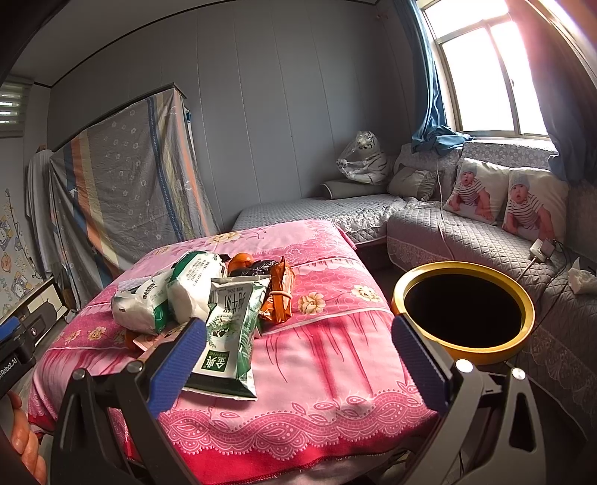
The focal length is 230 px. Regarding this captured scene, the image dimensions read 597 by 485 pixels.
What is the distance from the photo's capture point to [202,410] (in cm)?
16.3

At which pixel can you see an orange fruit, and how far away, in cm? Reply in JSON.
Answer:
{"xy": [241, 261], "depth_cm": 43.8}

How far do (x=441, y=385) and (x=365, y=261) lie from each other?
1.383m

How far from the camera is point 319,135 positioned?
1997 mm

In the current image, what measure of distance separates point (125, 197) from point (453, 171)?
2456 mm

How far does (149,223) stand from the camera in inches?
57.81

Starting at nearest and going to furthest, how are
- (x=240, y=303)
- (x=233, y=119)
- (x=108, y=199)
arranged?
(x=240, y=303) < (x=108, y=199) < (x=233, y=119)

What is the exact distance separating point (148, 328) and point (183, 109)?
1.814 m

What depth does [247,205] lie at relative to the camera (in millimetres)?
2104

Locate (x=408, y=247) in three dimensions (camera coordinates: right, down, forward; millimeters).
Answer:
(571, -32, 1094)

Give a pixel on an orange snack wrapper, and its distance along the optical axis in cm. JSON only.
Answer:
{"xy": [278, 294], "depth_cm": 32.2}

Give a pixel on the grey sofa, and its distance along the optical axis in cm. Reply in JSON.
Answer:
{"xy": [466, 239], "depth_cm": 72.9}

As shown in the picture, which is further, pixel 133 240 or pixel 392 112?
pixel 392 112

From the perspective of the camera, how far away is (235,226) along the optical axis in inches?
55.75

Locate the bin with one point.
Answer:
(522,298)

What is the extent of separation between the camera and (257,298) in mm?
268

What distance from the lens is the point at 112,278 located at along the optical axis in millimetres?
1500

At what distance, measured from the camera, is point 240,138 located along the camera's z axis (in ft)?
6.148

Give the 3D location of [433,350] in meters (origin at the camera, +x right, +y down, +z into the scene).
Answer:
(0.052, 0.037, 0.073)

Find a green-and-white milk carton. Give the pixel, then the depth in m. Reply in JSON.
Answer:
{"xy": [233, 332], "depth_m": 0.230}

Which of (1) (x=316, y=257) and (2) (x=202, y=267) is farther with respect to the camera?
(1) (x=316, y=257)

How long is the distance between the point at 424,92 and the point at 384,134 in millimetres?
745
